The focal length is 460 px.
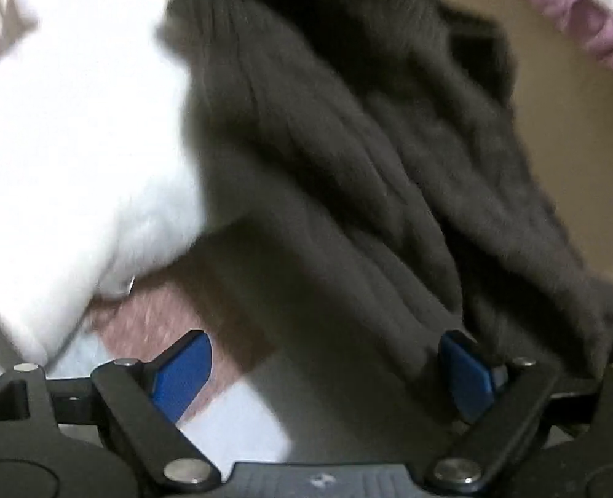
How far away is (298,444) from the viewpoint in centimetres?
19.0

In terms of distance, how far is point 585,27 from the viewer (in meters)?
0.359

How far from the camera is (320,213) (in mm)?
162

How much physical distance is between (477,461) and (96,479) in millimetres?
58

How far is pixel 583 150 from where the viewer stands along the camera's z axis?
0.415 metres

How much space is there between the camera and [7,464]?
0.055 m

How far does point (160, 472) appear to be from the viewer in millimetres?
62

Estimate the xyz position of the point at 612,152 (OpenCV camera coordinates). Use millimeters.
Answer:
(319, -100, 394)

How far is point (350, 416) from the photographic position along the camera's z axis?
0.691ft

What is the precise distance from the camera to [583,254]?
0.449m

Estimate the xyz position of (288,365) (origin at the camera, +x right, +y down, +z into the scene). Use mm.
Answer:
(-9, 55, 211)

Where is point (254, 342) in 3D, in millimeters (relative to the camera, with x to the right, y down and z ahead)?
(-24, 43, 209)

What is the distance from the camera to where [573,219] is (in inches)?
17.51

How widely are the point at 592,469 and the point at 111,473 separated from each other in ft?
0.238
